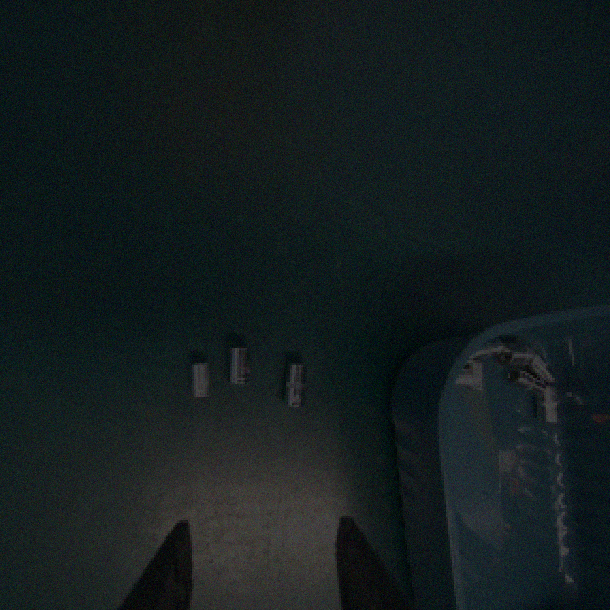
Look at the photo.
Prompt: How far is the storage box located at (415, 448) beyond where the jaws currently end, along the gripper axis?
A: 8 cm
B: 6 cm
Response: A

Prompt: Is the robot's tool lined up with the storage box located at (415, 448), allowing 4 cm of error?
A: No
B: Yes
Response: A

